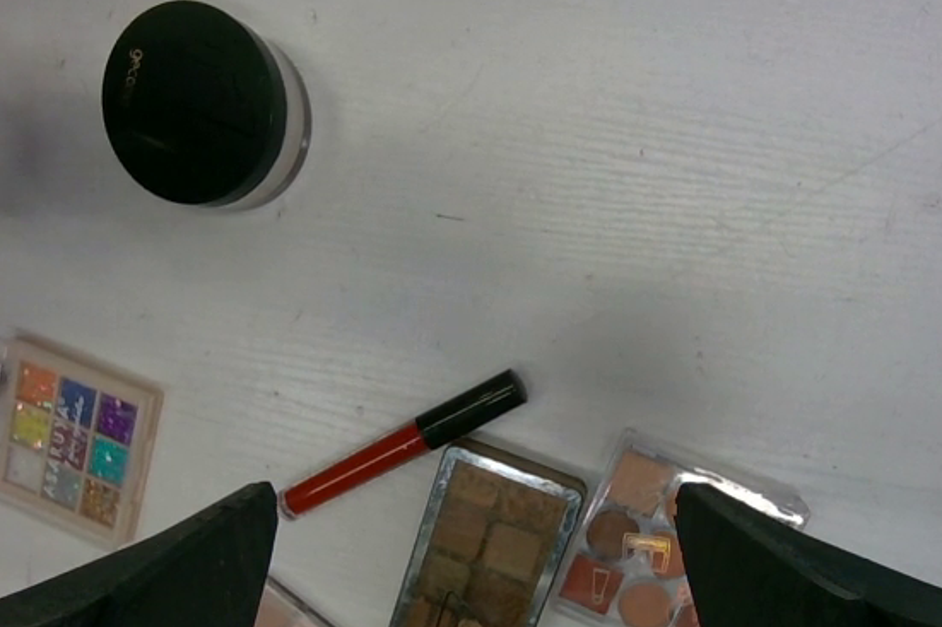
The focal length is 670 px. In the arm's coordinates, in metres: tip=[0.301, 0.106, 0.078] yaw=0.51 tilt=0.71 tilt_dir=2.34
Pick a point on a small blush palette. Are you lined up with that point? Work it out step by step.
Small blush palette: pixel (70, 421)
Where the gripper would land if it went straight down: (529, 425)
Offset right in the picture ≈ -0.187 m
Offset up in the picture ≈ -0.003 m
Picture right, in the arm's axes = (cos(yaw), sin(yaw)) = (cos(0.51), sin(0.51)) = (0.873, 0.488)
Picture up, in the arm's axes = (-sin(yaw), cos(yaw)) = (-0.488, 0.873)
Move = offset right * picture right + offset up * picture up = -0.187 * (0.873, 0.488) + (-0.003) * (-0.488, 0.873) = (-0.162, -0.094) m
Goal = tip + move = (0.301, 0.106) + (-0.162, -0.094) = (0.139, 0.012) m
Distance to move = sqrt((-0.162)^2 + (-0.094)^2) = 0.187 m
Lined up (within 0.02 m)? 0.187 >= 0.02, so no
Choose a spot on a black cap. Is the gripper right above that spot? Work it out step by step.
Black cap: pixel (192, 82)
Where the gripper would land if it went straight down: (529, 425)
Offset right in the picture ≈ -0.104 m
Offset up in the picture ≈ 0.113 m
Picture right, in the arm's axes = (cos(yaw), sin(yaw)) = (cos(0.51), sin(0.51)) = (0.873, 0.488)
Picture up, in the arm's axes = (-sin(yaw), cos(yaw)) = (-0.488, 0.873)
Move = offset right * picture right + offset up * picture up = -0.104 * (0.873, 0.488) + 0.113 * (-0.488, 0.873) = (-0.146, 0.048) m
Goal = tip + move = (0.301, 0.106) + (-0.146, 0.048) = (0.155, 0.154) m
Distance to move = sqrt((-0.146)^2 + 0.048^2) = 0.154 m
Lined up (within 0.02 m)? 0.154 >= 0.02, so no
